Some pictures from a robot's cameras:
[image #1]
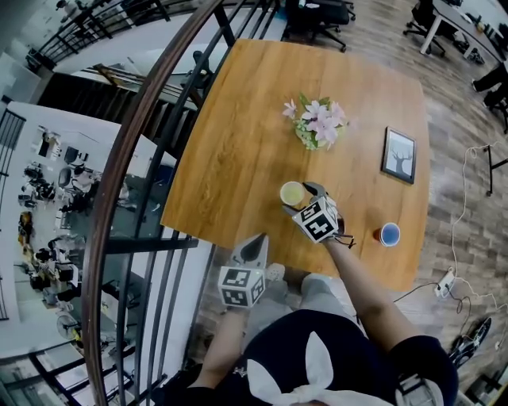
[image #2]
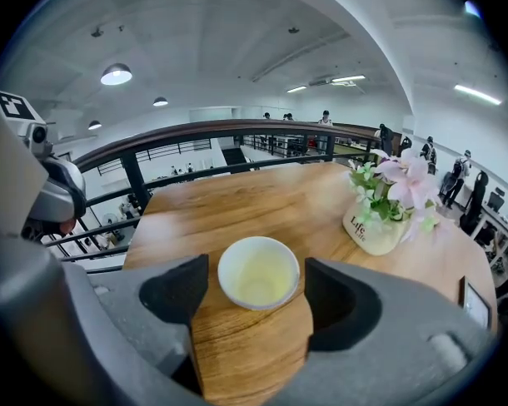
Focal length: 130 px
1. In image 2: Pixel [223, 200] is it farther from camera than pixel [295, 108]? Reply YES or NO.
NO
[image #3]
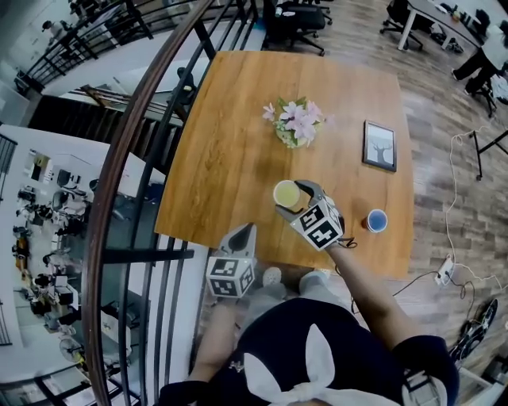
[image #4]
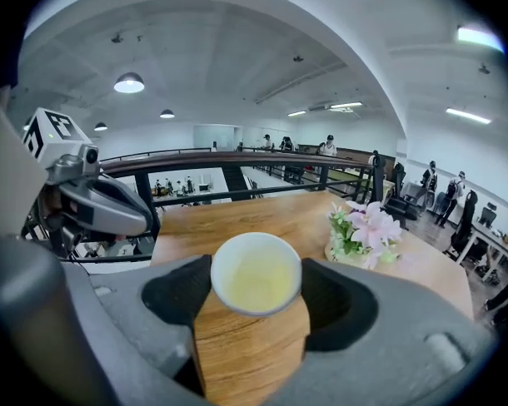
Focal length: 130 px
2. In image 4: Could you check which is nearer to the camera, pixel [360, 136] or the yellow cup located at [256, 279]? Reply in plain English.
Of pixel [360, 136] and the yellow cup located at [256, 279], nearest the camera position is the yellow cup located at [256, 279].
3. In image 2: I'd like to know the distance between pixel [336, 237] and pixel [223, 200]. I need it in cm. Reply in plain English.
A straight line from pixel [336, 237] to pixel [223, 200] would be 30.7 centimeters long.
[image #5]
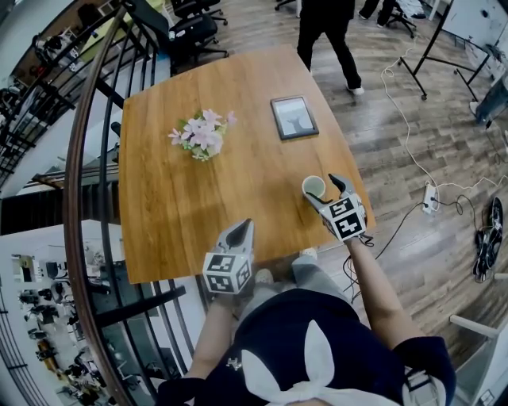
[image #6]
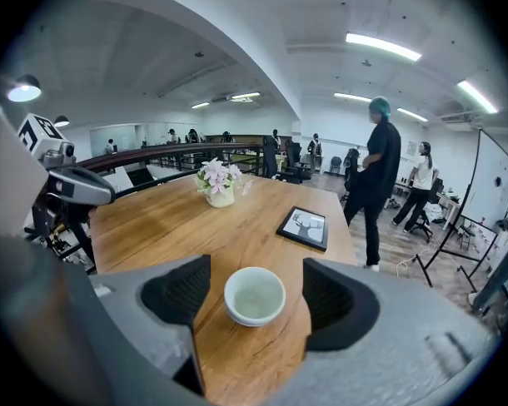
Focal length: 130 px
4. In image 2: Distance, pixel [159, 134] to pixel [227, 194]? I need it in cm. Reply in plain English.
Going straight from pixel [159, 134] to pixel [227, 194] covers 39.2 centimeters.
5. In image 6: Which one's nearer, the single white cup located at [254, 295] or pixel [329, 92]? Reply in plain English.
Measured from the camera, the closer of the single white cup located at [254, 295] and pixel [329, 92] is the single white cup located at [254, 295].
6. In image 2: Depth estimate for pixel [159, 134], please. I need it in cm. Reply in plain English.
From the look of it, pixel [159, 134] is 39.7 centimeters from the camera.
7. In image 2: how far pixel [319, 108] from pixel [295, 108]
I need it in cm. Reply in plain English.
Straight-line distance, pixel [319, 108] to pixel [295, 108]: 122.2 centimeters.
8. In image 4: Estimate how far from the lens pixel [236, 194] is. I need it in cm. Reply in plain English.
Pixel [236, 194] is at a depth of 75.2 centimeters.
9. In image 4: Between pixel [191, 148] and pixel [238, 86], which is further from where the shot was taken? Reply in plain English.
Out of pixel [238, 86] and pixel [191, 148], the one further from the camera is pixel [191, 148].
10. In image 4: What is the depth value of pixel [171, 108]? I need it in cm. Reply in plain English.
Looking through the camera, pixel [171, 108] is about 388.9 centimeters away.
